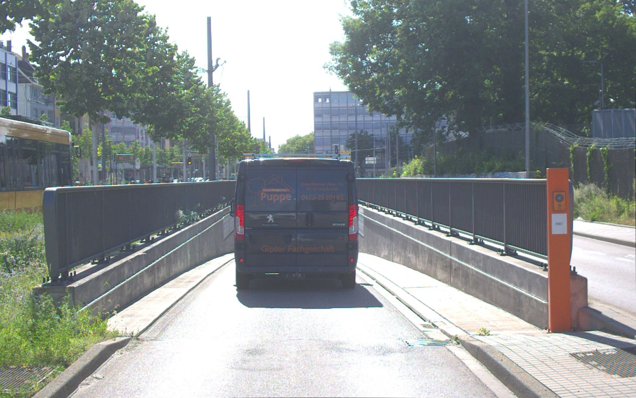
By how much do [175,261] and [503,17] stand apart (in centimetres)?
4806

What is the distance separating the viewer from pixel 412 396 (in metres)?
8.57

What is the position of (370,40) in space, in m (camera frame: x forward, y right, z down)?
(79.45, 3.83, -10.69)

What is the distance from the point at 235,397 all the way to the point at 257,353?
8.35ft

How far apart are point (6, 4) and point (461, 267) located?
867cm

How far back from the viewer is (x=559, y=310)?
11139mm

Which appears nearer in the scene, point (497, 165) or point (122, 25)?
point (122, 25)

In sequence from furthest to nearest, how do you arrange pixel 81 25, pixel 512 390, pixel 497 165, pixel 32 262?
pixel 497 165
pixel 81 25
pixel 32 262
pixel 512 390

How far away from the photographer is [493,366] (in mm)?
9779

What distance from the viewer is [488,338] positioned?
1165cm

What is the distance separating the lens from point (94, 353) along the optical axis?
9967 millimetres

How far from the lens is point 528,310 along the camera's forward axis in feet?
43.5

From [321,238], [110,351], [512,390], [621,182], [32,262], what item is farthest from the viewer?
[621,182]

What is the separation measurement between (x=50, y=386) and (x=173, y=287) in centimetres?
1089

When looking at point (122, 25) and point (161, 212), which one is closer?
point (161, 212)

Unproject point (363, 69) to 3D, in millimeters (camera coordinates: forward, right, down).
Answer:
(79827, 3337, -8780)

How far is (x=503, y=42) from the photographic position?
64.0m

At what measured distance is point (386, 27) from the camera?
258ft

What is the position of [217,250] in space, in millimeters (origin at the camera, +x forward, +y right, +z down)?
(31248, -2699, 1523)

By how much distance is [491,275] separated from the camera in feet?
51.2

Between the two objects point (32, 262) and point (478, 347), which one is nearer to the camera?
point (478, 347)

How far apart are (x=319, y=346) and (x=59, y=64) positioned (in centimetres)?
1275

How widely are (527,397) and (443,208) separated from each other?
1418 centimetres
